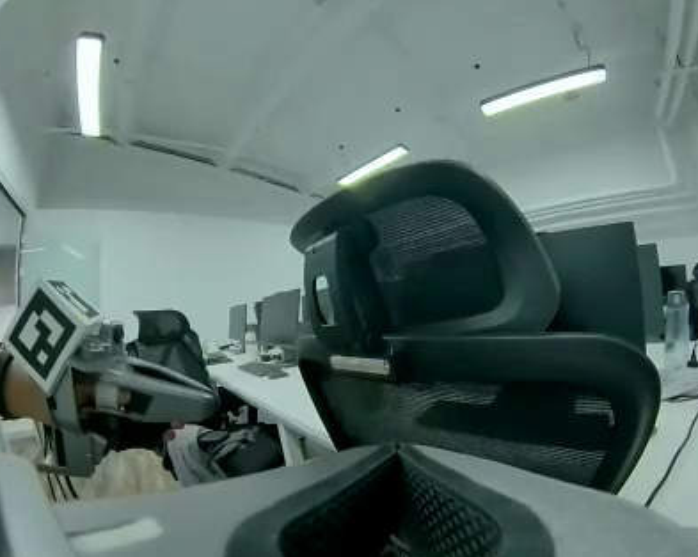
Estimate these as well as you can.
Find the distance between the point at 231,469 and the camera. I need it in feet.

3.0 ft

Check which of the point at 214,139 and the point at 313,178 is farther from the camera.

The point at 313,178

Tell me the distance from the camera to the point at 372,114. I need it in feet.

9.9 ft

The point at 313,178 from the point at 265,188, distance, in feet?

2.5 ft

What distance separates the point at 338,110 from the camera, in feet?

9.8 ft

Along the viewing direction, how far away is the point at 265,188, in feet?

13.9 ft

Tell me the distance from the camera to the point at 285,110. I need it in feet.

9.9 ft

